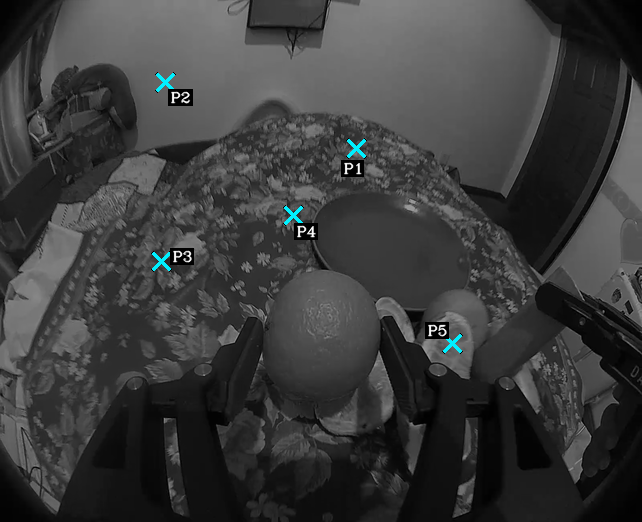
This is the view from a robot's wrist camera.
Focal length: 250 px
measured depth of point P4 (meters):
0.302
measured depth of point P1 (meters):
0.526
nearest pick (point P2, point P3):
point P3
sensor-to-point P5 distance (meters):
0.136
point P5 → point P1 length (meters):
0.498
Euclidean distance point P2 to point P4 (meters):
1.426
